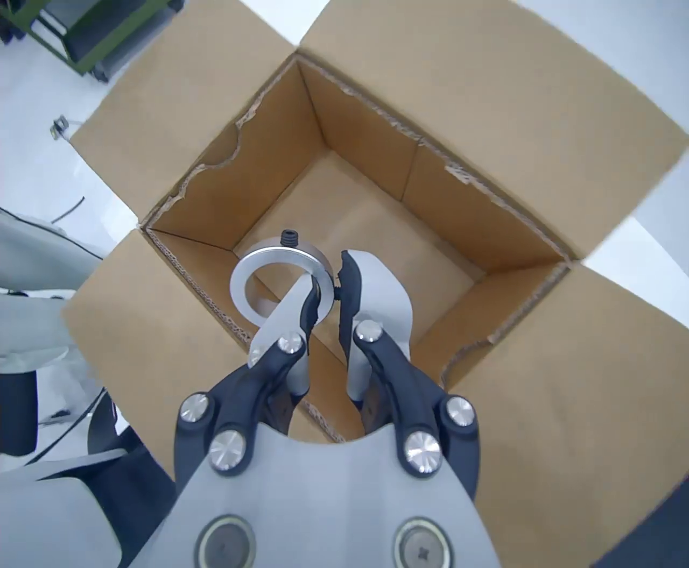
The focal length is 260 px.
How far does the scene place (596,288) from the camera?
0.542 ft

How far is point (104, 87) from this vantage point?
3.941 ft

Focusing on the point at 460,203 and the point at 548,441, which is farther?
the point at 460,203

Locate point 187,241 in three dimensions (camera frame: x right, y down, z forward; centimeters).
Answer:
(-17.3, -3.8, 29.6)

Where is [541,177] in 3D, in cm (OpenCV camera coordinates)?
(15.6, -7.2, 18.1)

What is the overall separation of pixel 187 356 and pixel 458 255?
0.332m

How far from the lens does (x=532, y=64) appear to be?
176 millimetres

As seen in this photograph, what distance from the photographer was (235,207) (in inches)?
12.94

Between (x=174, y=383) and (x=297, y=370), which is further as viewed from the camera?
(x=174, y=383)

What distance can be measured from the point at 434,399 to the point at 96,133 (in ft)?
1.193

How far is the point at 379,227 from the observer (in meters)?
0.358

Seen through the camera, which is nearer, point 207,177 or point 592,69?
point 592,69

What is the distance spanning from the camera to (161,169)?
0.242 metres

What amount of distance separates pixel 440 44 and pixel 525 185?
13.3cm

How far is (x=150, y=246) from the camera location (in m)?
0.241

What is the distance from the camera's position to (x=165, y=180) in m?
0.243

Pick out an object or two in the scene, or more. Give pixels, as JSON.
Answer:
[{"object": "metal ring", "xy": [240, 281]}]

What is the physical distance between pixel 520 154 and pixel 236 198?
0.969ft
